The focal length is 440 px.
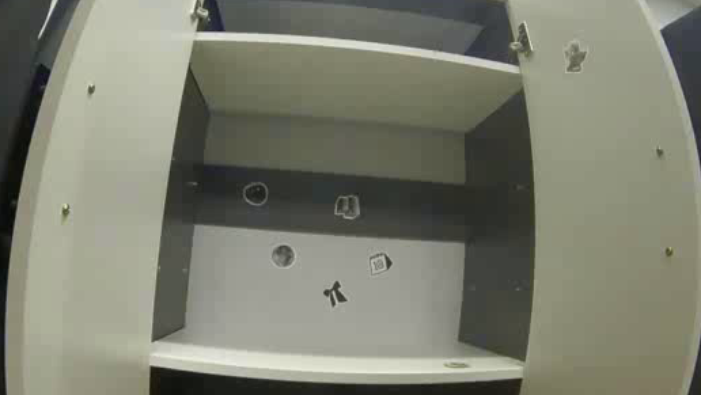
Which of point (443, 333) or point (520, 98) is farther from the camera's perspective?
point (443, 333)

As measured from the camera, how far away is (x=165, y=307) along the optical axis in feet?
1.74

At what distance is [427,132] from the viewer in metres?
0.79

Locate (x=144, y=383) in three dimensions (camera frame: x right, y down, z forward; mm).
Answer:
(-221, 234, 397)

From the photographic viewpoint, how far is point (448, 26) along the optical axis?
27.82 inches

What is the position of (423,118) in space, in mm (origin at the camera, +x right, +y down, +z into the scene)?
(131, -158, 751)

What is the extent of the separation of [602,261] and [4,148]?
1.11 meters

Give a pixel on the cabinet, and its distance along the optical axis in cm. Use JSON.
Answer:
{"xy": [347, 133], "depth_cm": 76.4}

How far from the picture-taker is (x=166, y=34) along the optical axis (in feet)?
1.32

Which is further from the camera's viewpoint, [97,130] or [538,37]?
[538,37]

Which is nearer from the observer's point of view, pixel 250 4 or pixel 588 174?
pixel 588 174

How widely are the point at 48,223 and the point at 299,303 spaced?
53.3 cm

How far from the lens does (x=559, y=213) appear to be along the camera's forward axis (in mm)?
467

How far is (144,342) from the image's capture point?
399 millimetres

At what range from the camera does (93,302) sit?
0.28 meters

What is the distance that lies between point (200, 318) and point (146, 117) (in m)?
0.44

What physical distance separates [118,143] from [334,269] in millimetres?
474

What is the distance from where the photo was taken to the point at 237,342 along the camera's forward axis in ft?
2.21
